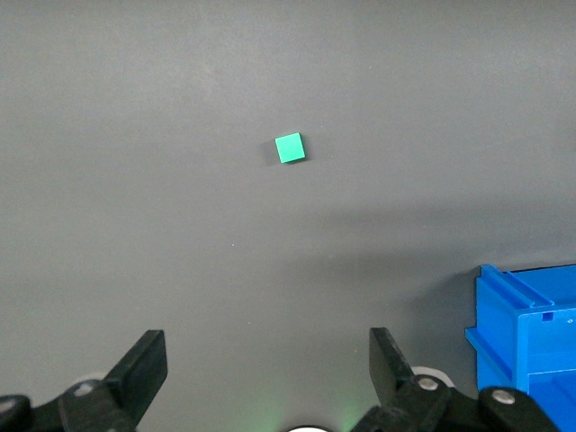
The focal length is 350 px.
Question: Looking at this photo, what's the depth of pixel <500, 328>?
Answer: 49.9 centimetres

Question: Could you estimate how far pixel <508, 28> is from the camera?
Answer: 47.7 centimetres

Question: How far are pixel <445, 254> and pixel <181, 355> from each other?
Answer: 48.9 centimetres

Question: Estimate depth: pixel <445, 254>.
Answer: 56.1 centimetres

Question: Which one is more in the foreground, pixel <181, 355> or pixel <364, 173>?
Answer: Pixel <364, 173>

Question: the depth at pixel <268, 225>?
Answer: 55.8 centimetres

